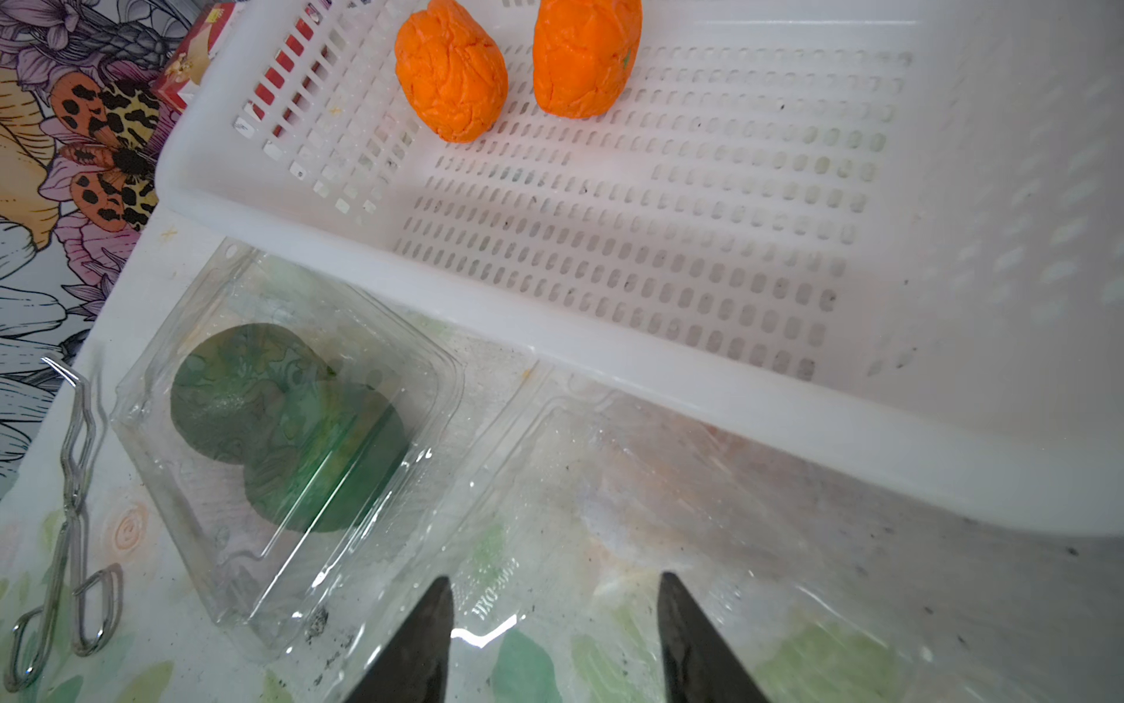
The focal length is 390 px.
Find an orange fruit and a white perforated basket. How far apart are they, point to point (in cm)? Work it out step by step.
Orange fruit: pixel (451, 69), depth ~ 22.9 cm
White perforated basket: pixel (817, 247), depth ~ 18.5 cm
Gap across the image ~ 21.3 cm
Depth gap = 22.9 - 18.5 = 4.4 cm
Straight-line distance = sqrt(gap across the image**2 + depth gap**2) = sqrt(21.3**2 + 4.4**2) = 21.7 cm
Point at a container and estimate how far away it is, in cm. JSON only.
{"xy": [286, 396], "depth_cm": 18.5}
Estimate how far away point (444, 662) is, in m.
0.09
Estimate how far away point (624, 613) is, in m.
0.17
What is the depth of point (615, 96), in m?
0.23
